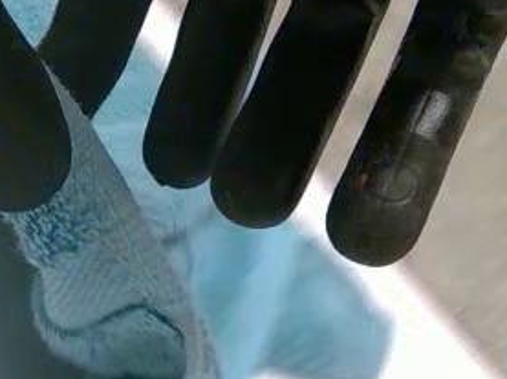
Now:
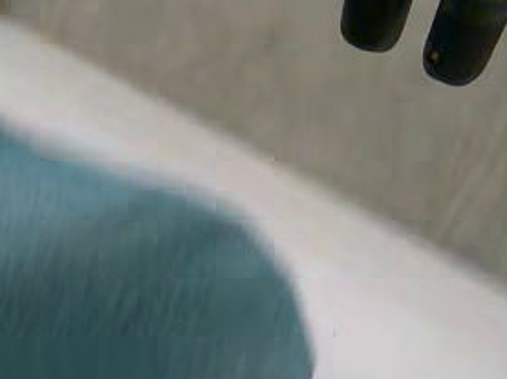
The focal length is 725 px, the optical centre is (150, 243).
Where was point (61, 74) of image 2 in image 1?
out of view
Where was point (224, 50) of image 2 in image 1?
out of view
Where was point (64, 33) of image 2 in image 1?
out of view
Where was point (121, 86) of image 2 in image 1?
out of view
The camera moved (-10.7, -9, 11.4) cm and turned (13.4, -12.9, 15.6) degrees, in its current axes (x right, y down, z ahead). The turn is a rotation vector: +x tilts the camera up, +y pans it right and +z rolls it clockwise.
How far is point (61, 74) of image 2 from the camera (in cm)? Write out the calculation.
Same point in image 1: out of view, so can't triangulate
Estimated depth ≈ 72.9 cm
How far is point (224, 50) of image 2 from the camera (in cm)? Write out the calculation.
Same point in image 1: out of view, so can't triangulate
Estimated depth ≈ 68.4 cm
